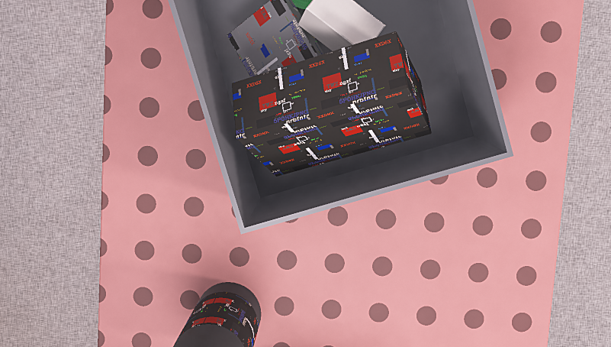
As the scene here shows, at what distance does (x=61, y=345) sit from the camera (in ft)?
6.07

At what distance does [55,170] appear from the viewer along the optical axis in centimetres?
179.5

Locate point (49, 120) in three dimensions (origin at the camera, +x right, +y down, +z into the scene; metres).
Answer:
(-0.579, -0.120, 1.779)

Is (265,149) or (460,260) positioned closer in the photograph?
(265,149)

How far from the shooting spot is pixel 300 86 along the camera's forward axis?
0.74 m

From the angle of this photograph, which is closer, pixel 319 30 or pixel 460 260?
pixel 319 30

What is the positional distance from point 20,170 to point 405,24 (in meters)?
1.21

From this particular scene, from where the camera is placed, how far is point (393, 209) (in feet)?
2.94

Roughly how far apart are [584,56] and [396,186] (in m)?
1.16

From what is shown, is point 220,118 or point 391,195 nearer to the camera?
point 220,118

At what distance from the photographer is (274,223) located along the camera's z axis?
730mm

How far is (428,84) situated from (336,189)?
17.3 cm

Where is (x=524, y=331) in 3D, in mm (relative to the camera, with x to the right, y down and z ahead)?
(254, 182, 912)

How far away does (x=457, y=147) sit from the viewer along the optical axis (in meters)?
0.83

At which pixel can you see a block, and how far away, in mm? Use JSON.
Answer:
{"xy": [339, 20], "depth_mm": 765}

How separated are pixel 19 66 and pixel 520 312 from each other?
1297 mm

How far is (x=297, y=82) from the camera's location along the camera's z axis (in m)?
0.74

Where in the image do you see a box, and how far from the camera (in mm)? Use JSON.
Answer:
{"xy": [273, 37], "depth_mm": 813}

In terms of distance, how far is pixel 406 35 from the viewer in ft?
2.85
